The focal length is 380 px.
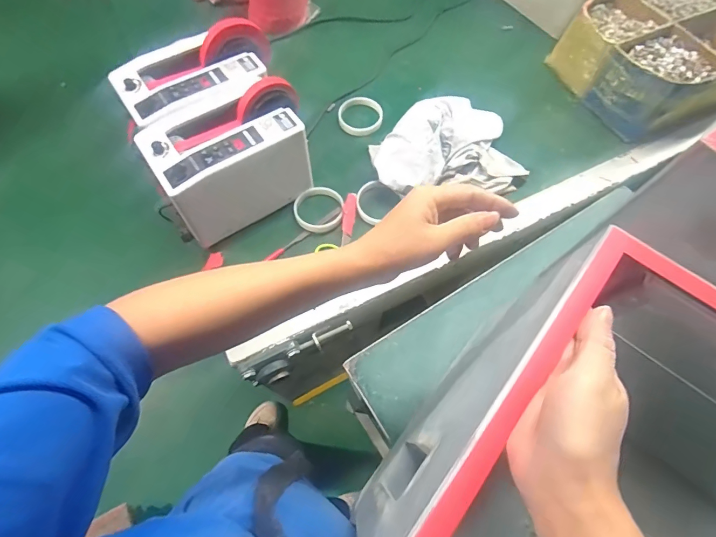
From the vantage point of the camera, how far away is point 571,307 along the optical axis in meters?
0.270

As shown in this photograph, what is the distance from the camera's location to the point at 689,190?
0.361 metres

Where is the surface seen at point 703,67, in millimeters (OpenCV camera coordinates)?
(593, -345, 660)

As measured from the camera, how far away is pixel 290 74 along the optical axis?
0.814m

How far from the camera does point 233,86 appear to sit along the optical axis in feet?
1.938

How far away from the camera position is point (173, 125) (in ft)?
1.814

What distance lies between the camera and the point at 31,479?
0.613 feet

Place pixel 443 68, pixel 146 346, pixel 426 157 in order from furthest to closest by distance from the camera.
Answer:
1. pixel 443 68
2. pixel 426 157
3. pixel 146 346

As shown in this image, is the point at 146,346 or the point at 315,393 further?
the point at 315,393

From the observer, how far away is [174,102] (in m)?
0.558

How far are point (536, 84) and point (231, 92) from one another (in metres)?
0.613

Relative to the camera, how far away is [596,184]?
0.682m

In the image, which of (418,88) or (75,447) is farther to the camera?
(418,88)

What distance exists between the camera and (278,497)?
40.4 centimetres

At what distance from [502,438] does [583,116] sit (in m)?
0.756

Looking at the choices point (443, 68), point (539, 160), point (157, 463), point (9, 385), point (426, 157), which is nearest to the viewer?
point (9, 385)

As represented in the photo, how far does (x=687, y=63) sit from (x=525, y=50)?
290 millimetres

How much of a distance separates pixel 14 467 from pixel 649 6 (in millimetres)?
1070

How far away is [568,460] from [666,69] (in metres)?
0.781

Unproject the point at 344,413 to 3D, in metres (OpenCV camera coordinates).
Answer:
(-0.043, 0.451, 1.199)

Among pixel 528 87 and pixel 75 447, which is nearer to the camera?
pixel 75 447

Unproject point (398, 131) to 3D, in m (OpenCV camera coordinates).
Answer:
(0.070, -0.239, 0.670)

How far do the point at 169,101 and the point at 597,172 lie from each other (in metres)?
0.722
